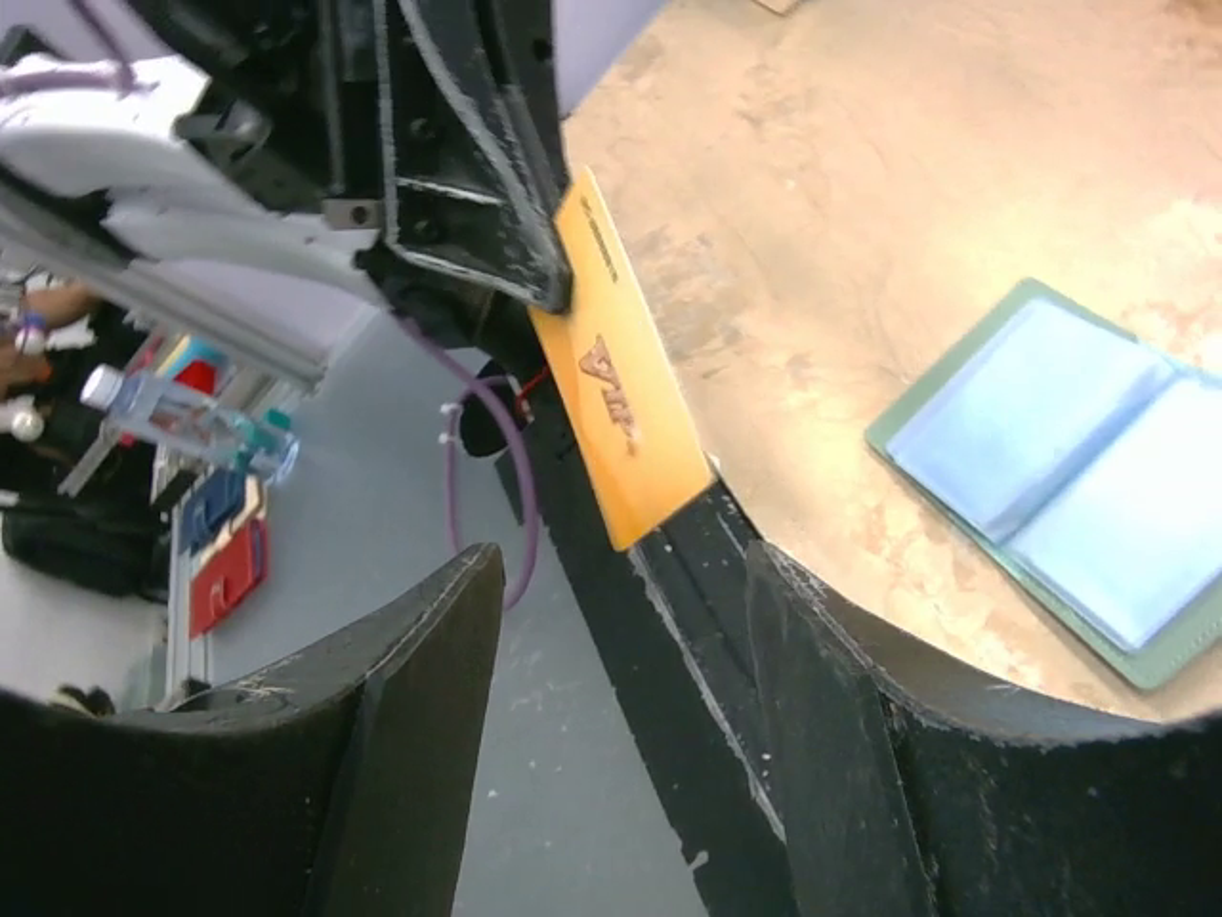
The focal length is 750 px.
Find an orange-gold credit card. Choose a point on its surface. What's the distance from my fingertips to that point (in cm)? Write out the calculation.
Where the fingertips would meet: pixel (619, 560), depth: about 14.9 cm
Orange-gold credit card: pixel (613, 373), depth: about 18.7 cm
Forward = object depth - fingertip depth = 18.7 - 14.9 = 3.8 cm
Right of the fingertips: about -0.2 cm
Down from the fingertips: about -4.2 cm
Straight-line distance = sqrt(forward^2 + right^2 + down^2) = sqrt(3.8^2 + (-0.2)^2 + (-4.2)^2) = 5.7 cm
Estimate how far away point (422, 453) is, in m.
0.61
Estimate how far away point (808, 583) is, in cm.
12.0
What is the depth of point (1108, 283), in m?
0.32
